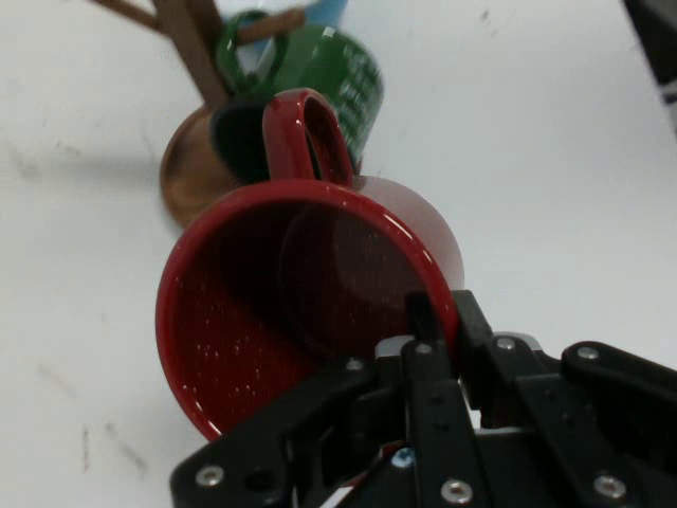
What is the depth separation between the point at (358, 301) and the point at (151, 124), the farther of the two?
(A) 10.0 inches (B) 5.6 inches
A
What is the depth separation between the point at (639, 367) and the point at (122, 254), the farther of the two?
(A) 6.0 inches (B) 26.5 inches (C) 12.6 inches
C
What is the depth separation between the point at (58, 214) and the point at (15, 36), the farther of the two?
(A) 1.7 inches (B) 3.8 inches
B
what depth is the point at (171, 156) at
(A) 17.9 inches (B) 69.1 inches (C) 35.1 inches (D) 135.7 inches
A
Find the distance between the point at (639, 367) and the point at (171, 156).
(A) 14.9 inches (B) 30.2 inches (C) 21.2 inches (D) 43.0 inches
A
